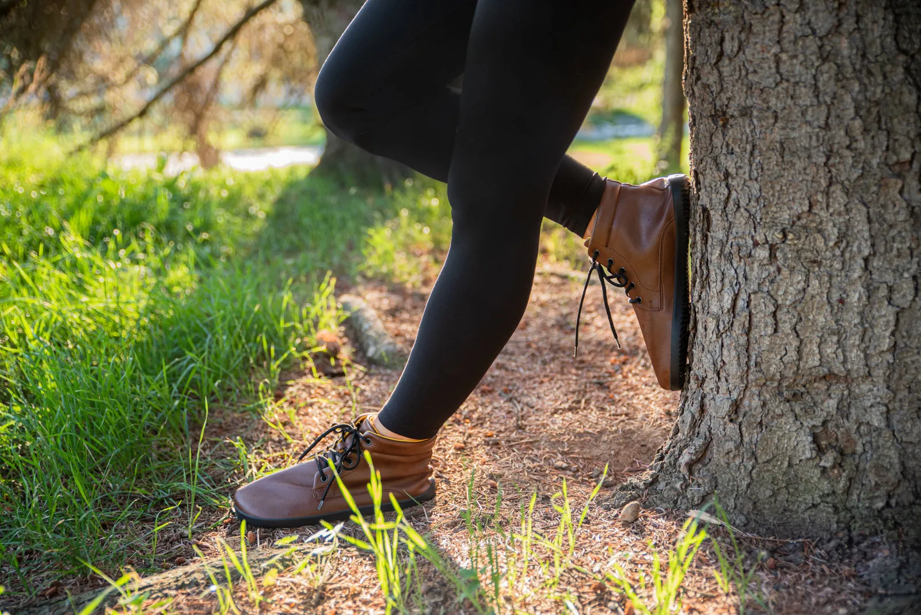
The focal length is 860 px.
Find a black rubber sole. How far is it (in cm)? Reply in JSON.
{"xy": [680, 281], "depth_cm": 108.3}
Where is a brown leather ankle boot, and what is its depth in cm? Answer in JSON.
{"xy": [647, 265], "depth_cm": 108.5}
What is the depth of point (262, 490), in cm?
111.4
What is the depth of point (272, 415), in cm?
140.3
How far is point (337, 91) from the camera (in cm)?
107.1
